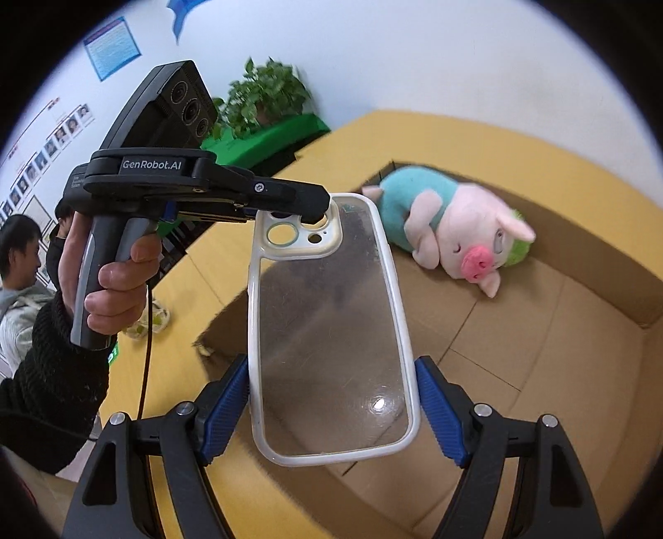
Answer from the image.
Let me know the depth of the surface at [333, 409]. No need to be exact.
10 centimetres
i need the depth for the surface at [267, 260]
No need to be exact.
13 centimetres
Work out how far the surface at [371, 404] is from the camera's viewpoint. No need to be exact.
10 centimetres
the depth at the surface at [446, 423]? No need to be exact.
7 centimetres
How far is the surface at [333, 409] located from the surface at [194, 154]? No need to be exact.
12 centimetres
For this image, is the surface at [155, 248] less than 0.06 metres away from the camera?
no
